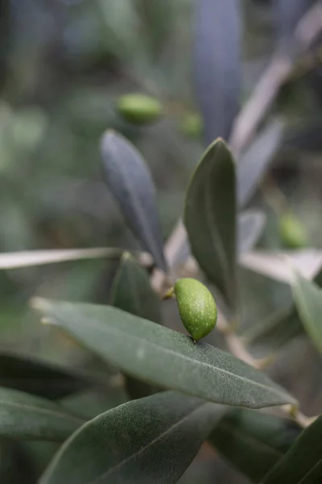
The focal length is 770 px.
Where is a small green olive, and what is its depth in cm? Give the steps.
Location: (196, 307)
Edge pixels: (185, 277), (205, 335)
Apparent size = √((205 − 185)² + (335 − 277)²) = 61 px
Physical size ≈ 1.3 cm
Distance from the camera = focal length × physical size / apparent size = 770 × 1.3 / 61 = 16.4 cm
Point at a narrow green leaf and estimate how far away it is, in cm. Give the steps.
Location: (165, 356)
Edge pixels: (32, 302), (293, 402)
Apparent size = √((293 − 32)² + (402 − 302)²) = 280 px
Physical size ≈ 5.3 cm
Distance from the camera = focal length × physical size / apparent size = 770 × 5.3 / 280 = 14.6 cm
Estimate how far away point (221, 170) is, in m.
0.194
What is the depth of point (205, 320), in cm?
16.0
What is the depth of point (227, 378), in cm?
15.6
